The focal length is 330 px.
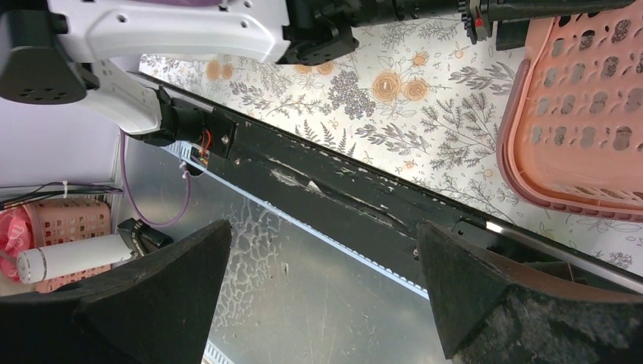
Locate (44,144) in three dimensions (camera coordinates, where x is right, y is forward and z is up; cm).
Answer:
(-61.7, 71.3, 9.1)

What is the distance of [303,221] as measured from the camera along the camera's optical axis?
0.53 meters

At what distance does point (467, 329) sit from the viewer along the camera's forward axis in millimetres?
96

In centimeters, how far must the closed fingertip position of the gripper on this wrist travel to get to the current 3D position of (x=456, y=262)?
6.3

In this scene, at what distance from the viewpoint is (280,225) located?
1.838ft

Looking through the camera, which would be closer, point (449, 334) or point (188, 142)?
point (449, 334)

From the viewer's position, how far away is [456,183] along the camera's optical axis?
1.341 ft

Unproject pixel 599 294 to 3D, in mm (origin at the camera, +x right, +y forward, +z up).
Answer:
(56, 66, -22)

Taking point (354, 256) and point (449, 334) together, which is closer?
point (449, 334)

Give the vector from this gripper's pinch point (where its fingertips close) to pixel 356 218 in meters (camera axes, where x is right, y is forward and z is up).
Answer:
(0.048, 0.333, -0.029)

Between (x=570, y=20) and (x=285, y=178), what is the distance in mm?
410

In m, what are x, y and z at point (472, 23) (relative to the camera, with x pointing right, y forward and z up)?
(0.114, 0.251, 0.125)

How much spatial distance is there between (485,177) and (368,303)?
9.54 inches

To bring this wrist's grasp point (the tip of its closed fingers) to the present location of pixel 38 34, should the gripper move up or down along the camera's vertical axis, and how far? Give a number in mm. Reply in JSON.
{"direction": "up", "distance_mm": 121}

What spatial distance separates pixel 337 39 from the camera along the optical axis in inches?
12.14

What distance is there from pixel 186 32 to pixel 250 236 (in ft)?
1.31

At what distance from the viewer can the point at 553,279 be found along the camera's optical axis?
0.08 meters

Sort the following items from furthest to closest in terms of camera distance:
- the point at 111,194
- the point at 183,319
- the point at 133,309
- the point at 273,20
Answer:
the point at 111,194
the point at 273,20
the point at 183,319
the point at 133,309

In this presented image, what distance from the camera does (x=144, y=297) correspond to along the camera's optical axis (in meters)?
0.08

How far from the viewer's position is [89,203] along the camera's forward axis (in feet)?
2.73

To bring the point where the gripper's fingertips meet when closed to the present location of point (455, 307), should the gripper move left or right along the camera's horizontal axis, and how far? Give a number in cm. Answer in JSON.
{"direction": "right", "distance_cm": 4.3}

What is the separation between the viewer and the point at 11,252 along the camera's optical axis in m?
0.70

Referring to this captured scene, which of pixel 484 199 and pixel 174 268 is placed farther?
pixel 484 199

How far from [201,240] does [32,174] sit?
85.1 cm

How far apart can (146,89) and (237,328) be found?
461 mm

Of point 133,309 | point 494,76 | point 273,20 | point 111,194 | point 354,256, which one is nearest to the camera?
point 133,309

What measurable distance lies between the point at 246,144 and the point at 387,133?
268mm
